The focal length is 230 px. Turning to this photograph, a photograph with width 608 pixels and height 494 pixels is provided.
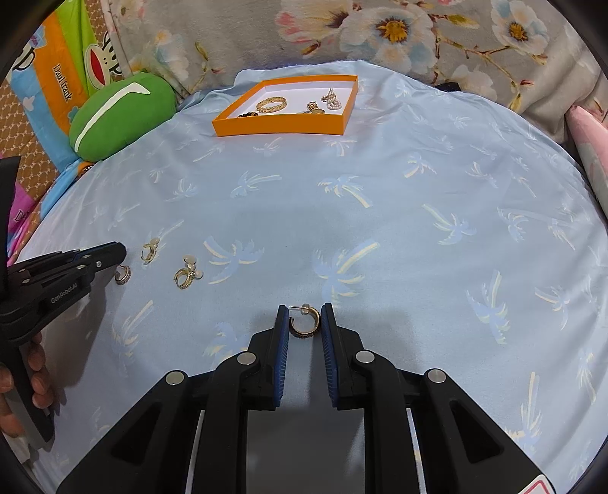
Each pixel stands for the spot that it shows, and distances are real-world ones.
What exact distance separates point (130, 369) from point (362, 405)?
143mm

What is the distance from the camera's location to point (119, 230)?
0.202 metres

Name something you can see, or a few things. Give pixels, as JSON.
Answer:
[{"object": "gold hoop earring", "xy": [305, 321]}]

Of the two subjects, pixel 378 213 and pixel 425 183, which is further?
pixel 425 183

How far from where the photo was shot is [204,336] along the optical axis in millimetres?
125

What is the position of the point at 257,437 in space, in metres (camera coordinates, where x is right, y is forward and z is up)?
(-0.023, 0.087, -0.088)

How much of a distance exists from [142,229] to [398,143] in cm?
30.9

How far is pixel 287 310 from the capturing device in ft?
0.402

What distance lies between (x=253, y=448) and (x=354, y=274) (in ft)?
0.379

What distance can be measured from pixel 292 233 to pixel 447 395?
142 millimetres

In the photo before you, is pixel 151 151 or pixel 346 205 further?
pixel 151 151

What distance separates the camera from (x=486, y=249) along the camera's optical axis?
144 mm

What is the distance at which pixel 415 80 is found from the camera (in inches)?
14.23

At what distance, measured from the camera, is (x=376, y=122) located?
28.5cm

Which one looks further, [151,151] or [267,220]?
[151,151]

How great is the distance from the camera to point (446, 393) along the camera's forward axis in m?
0.054

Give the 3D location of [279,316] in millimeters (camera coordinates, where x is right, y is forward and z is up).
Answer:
(-12, 112, -30)

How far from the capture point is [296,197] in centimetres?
19.9
